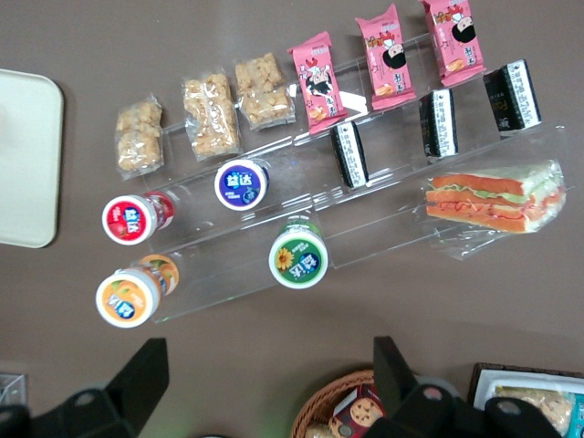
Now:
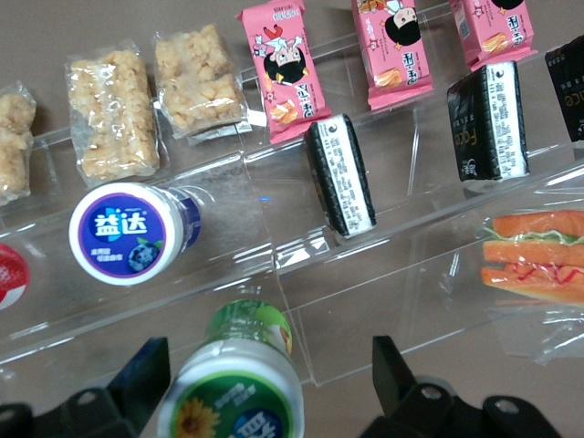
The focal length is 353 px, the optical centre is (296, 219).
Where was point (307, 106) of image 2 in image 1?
[332, 109]
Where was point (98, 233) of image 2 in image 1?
[228, 184]
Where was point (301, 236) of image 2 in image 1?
[327, 189]
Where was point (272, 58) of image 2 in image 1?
[311, 79]
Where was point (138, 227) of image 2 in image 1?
[247, 181]
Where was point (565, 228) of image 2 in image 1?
[459, 182]
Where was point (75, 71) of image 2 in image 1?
[187, 87]
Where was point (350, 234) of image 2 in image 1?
[354, 187]
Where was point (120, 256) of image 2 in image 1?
[239, 196]
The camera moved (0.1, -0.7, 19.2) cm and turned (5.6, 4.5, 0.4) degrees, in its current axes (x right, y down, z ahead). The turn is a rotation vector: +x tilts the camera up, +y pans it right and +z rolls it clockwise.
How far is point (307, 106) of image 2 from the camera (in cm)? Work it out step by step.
Match in image 1: (332, 109)
Lens distortion: small
Without the rotation = (332, 109) rotated by (-5.6, -4.5, -0.4) degrees = (303, 146)
Disparity in y = 146 - 106 = 40 px
Pixels from centre = 146 - 219 = -73 px
Depth = (focal length * move down - pixels from centre * move ahead) / disparity = (353 * (-0.7) - (-73) * 19.2) / 40 = (-247.1 - (-1401.6)) / 40 = 1154.5 / 40 = 28.9 cm
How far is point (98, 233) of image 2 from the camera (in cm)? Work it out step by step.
Match in image 1: (228, 184)
Lens distortion: small
Without the rotation = (228, 184) rotated by (-5.6, -4.5, -0.4) degrees = (199, 219)
Disparity in x = 199 - 98 = 101 px
Pixels from centre = 199 - 296 = -97 px
Depth = (focal length * move right - pixels from centre * move ahead) / disparity = (353 * 0.1 - (-97) * 19.2) / 101 = (35.3 - (-1862.4)) / 101 = 1897.7 / 101 = 18.8 cm
